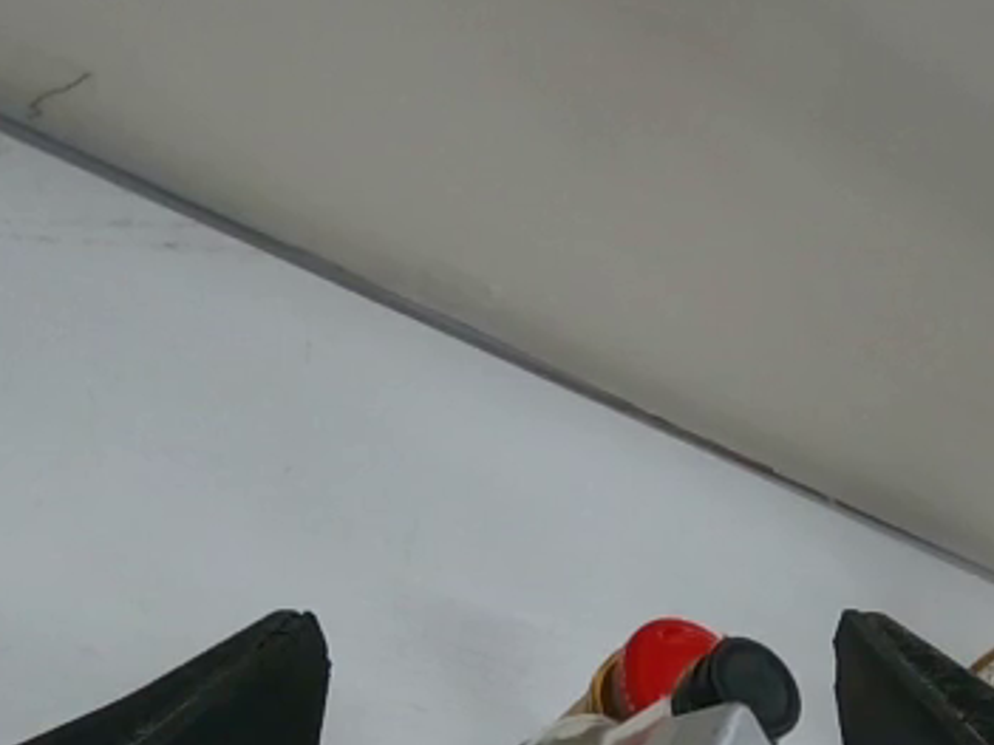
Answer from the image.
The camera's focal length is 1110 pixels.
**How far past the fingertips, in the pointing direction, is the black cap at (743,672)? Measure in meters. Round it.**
approximately 0.08 m

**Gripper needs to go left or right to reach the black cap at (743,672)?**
right

